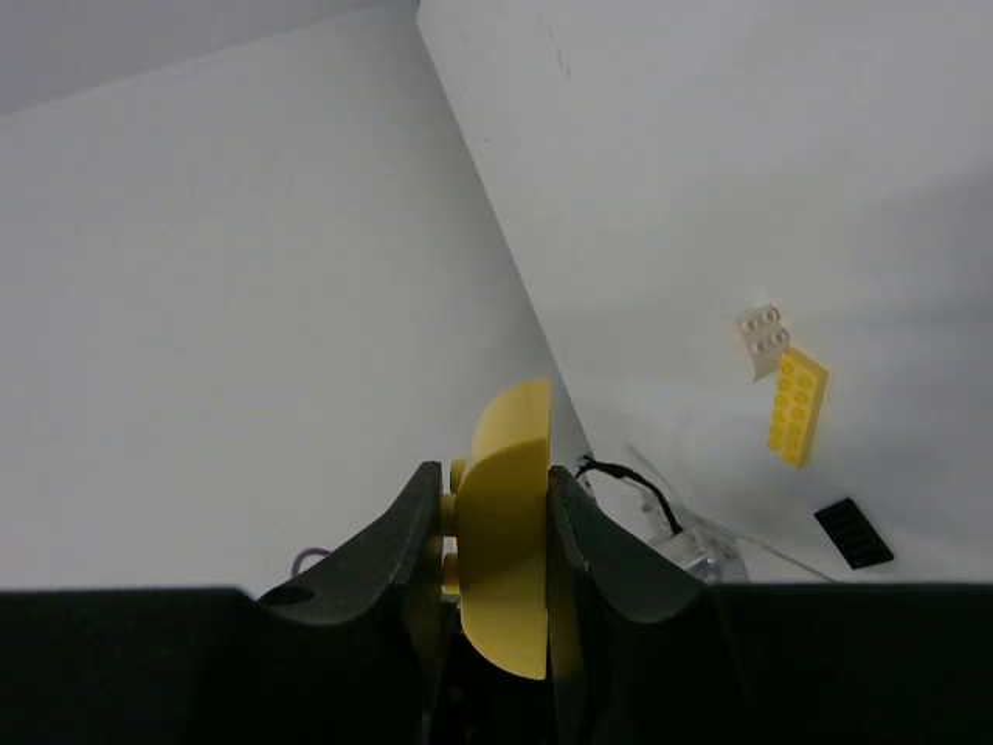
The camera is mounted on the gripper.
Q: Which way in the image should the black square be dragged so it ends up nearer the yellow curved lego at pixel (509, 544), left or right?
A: left
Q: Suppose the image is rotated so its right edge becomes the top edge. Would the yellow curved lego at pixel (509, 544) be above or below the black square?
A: below
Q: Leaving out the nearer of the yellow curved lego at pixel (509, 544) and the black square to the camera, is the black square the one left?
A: yes
